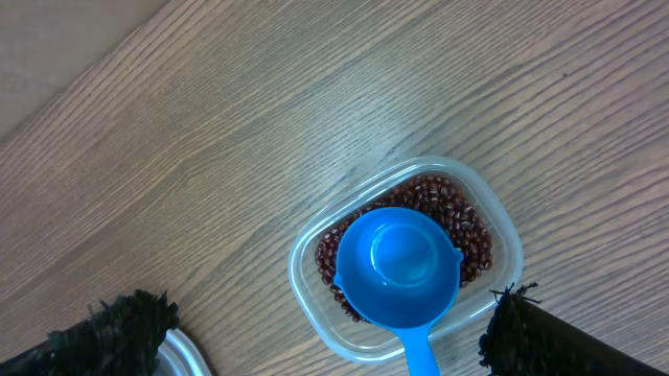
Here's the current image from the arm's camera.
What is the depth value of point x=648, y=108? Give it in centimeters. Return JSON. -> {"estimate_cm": 27.1}
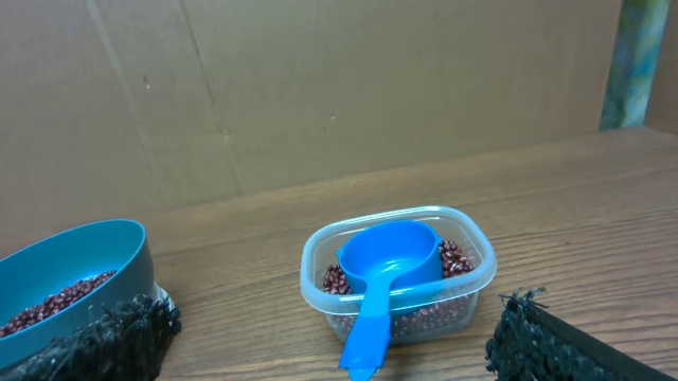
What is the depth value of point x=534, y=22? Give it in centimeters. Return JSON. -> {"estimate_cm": 53.3}
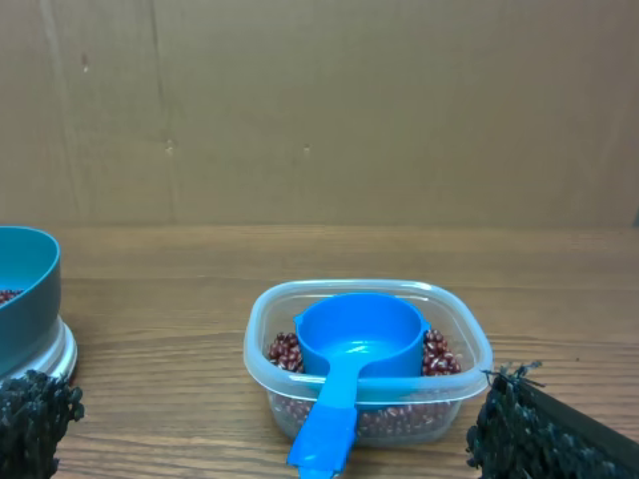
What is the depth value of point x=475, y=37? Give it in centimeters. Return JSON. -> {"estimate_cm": 54.0}
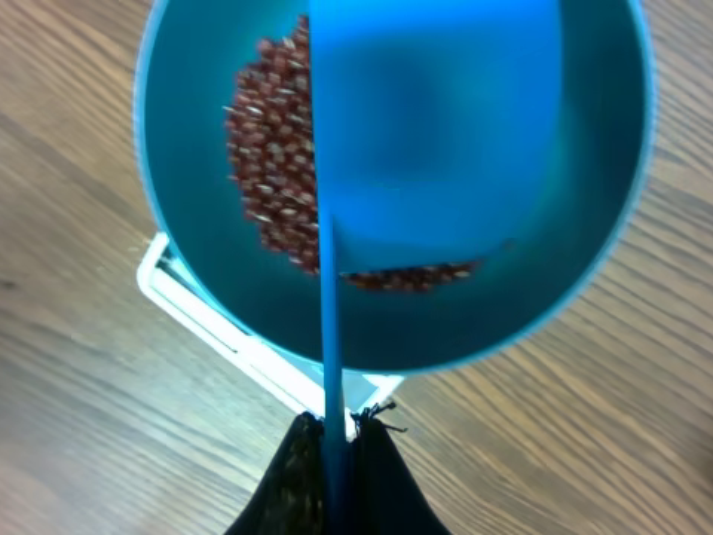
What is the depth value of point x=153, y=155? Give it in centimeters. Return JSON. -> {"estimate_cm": 17.2}
